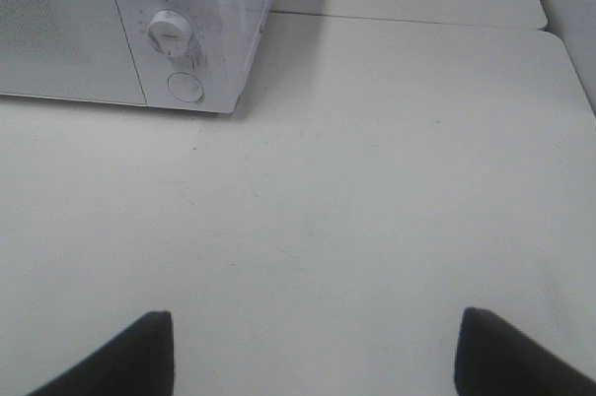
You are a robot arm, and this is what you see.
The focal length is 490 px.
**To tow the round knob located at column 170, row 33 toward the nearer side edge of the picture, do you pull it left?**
yes

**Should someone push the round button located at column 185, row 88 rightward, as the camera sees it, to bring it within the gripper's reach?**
yes

